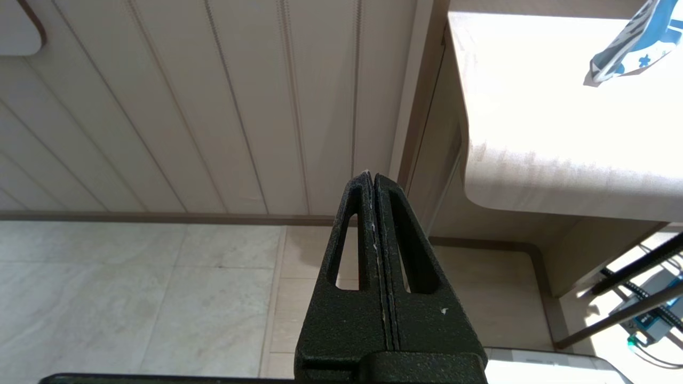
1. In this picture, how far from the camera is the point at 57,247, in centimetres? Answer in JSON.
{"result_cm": 116.6}
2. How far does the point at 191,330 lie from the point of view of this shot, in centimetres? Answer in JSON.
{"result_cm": 99.4}
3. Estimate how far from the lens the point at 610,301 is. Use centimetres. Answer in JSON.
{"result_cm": 102.9}
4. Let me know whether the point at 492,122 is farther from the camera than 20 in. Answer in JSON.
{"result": false}
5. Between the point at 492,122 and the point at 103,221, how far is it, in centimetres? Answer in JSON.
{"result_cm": 136.0}
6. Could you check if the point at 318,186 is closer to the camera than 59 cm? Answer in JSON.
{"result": false}
